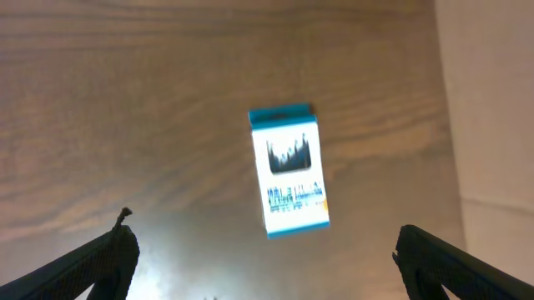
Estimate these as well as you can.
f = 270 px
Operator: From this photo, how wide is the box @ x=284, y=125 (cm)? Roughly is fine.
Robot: 7 cm
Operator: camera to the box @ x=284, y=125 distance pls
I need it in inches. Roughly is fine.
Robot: 12 in
